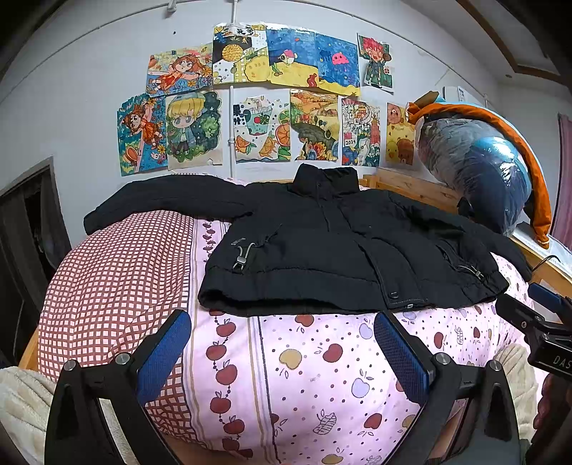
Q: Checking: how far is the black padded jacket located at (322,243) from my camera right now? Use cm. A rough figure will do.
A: approx. 29 cm
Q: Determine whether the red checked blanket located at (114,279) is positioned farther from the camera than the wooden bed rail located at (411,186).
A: no
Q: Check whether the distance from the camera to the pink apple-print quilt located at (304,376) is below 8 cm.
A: no
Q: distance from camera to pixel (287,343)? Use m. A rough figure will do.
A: approx. 0.18 m
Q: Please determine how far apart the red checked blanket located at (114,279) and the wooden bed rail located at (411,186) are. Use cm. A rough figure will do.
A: approx. 107 cm
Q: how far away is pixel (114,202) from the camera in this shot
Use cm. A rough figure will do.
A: approx. 40 cm
